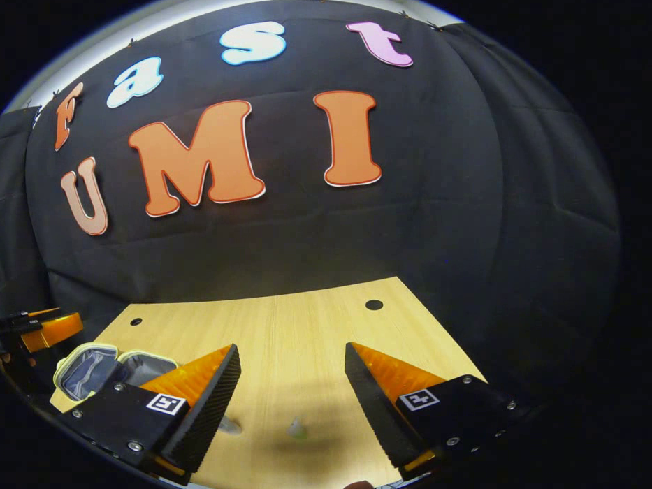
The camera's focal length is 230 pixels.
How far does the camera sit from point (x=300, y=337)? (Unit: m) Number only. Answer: 0.536
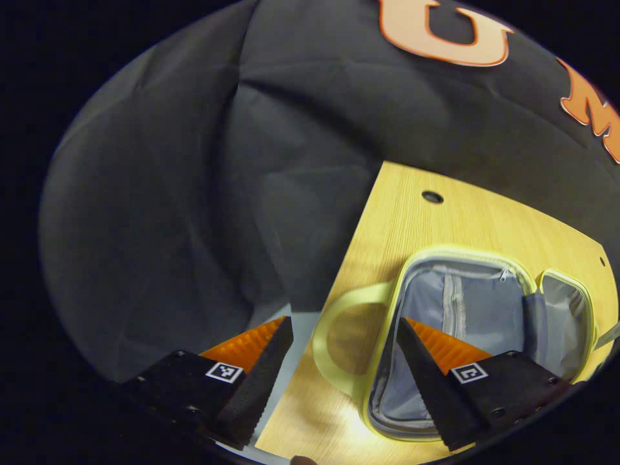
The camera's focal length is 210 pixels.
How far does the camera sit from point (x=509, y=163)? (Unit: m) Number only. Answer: 0.337
